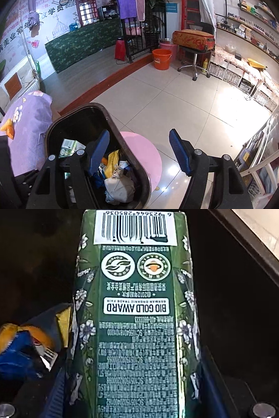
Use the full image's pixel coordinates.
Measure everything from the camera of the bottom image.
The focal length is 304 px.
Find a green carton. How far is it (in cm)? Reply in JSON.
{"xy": [138, 345], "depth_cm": 9.8}
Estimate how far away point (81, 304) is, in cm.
10.6
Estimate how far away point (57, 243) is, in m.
0.30
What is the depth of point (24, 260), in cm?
28.3
